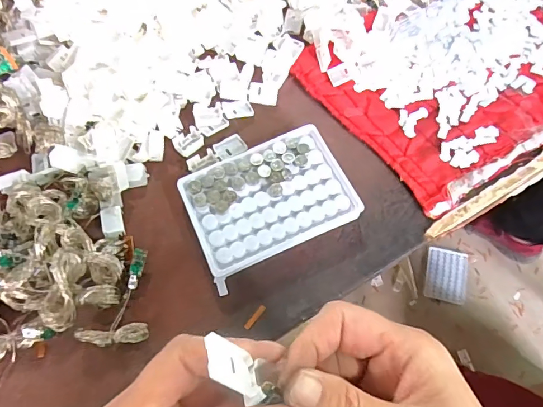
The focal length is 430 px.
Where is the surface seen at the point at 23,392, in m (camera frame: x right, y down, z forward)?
(-0.190, 0.145, 0.324)

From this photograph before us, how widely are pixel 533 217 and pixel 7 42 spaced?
99.0cm

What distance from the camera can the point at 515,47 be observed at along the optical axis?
0.418 metres

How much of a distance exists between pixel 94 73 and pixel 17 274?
19.7 cm

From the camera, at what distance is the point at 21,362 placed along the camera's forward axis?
1.077 ft

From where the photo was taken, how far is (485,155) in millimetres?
374

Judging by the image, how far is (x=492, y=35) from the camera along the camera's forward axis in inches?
16.73

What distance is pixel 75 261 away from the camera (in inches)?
13.11

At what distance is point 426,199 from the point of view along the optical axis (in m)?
0.360

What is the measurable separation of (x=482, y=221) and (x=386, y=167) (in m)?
0.785

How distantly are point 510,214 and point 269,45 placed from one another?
779 millimetres

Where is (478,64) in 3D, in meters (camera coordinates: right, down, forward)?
(0.198, -0.133, 0.410)

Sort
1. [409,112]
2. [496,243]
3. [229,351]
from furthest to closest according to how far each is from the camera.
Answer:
[496,243] > [409,112] > [229,351]

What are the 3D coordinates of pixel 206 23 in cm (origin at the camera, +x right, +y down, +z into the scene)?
(-6.7, -18.5, 43.6)

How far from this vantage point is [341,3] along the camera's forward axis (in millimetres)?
437

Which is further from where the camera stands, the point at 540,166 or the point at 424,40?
the point at 424,40

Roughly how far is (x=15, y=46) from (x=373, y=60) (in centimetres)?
35.9

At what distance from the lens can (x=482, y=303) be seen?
1020 millimetres

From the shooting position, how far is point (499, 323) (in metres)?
0.996

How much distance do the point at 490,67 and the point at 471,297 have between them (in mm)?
763

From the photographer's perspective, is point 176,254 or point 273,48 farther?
point 273,48

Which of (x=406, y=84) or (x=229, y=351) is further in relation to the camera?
(x=406, y=84)

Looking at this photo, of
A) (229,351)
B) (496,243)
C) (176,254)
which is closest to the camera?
(229,351)
